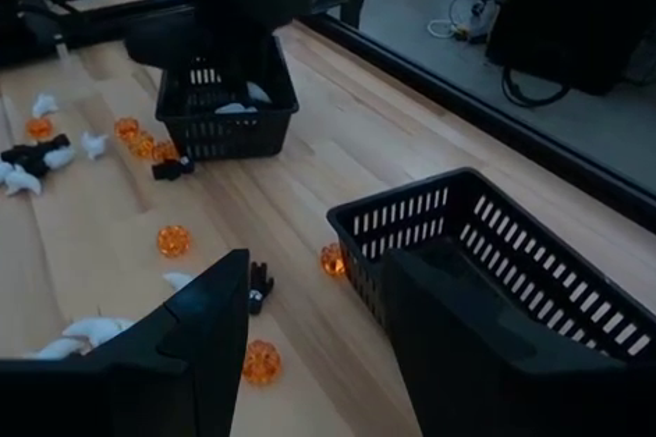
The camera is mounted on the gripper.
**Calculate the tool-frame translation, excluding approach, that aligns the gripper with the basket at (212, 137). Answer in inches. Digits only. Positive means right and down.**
(-2.5, 1.4)

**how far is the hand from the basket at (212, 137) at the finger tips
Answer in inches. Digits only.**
10.8

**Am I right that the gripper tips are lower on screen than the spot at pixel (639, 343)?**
no

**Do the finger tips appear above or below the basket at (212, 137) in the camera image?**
below

